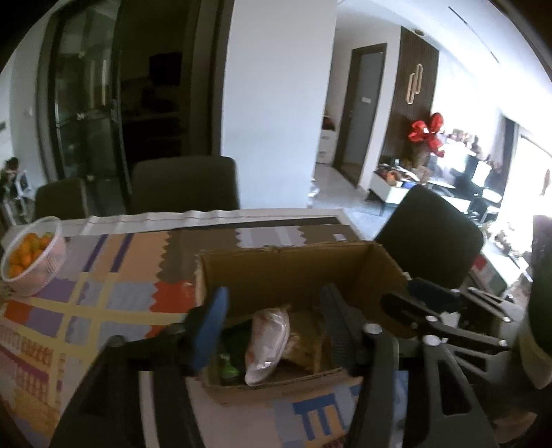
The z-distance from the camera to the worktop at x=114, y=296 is 31 cm.
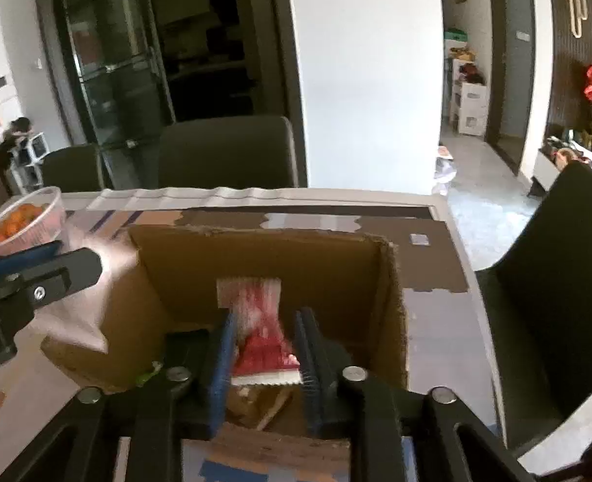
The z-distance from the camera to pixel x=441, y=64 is 94 cm.
